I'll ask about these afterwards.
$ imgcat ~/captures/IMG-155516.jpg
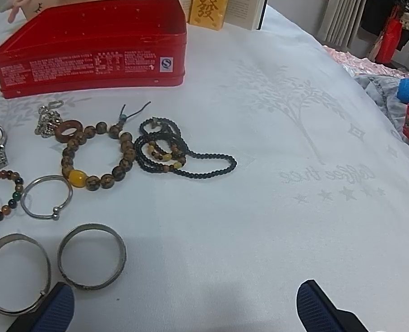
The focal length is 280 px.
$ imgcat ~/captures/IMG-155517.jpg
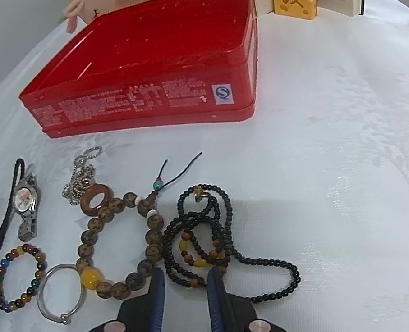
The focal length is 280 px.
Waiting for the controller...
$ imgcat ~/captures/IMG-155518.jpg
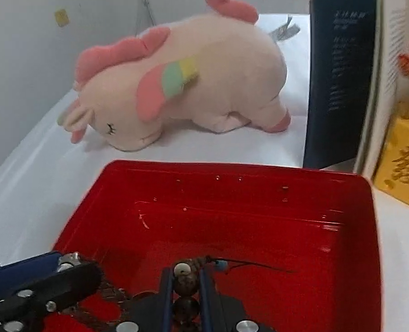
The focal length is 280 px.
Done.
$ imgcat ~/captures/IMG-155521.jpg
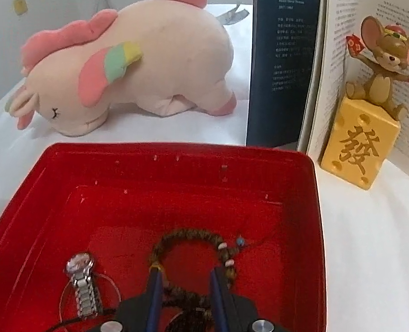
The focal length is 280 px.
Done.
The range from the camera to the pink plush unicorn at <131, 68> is 29.3 centimetres.
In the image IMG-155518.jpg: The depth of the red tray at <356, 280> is 17.2 centimetres.
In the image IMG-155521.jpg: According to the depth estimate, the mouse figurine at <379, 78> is 21.5 centimetres from the camera.
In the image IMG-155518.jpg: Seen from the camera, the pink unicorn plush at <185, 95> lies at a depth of 31.6 centimetres.
